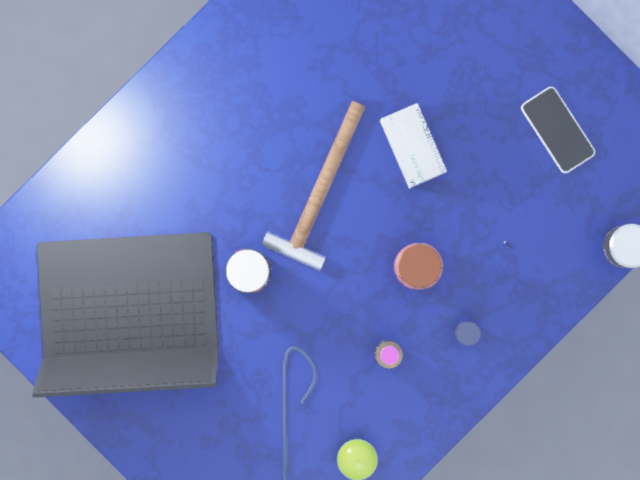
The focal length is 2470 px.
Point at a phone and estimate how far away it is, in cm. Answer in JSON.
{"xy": [558, 129], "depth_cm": 428.2}
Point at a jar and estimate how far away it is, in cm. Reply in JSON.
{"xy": [418, 266], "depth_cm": 414.8}
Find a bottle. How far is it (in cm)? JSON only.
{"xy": [388, 354], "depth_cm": 416.1}
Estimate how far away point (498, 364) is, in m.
4.283
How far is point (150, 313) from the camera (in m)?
4.273
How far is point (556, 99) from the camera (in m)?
4.282
